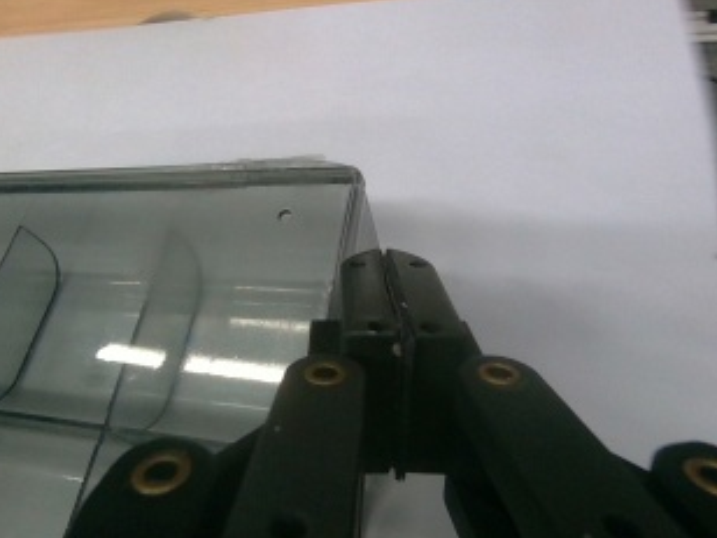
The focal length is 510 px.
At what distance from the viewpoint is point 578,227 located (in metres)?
0.157

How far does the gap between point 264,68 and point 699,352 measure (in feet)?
0.622

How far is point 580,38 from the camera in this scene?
19.3 centimetres

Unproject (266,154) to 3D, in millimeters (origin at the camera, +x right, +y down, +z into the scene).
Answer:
(-36, -44, 194)

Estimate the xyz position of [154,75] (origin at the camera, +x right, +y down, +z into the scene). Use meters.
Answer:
(-0.096, -0.091, 0.232)

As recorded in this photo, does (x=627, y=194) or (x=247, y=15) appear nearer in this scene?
(x=627, y=194)

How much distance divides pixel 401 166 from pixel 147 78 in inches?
5.39

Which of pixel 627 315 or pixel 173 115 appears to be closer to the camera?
pixel 627 315

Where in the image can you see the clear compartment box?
(108, 327)

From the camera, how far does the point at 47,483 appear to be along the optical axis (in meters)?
0.143

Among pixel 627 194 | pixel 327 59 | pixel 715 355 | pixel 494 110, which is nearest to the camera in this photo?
pixel 715 355

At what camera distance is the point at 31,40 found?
26.7cm

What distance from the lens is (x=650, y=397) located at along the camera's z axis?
0.428ft

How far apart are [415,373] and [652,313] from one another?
94 mm

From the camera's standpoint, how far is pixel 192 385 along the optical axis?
6.11 inches

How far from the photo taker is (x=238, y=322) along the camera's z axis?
0.539 ft

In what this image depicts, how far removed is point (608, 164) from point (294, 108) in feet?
0.384

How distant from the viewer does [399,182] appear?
0.176 metres
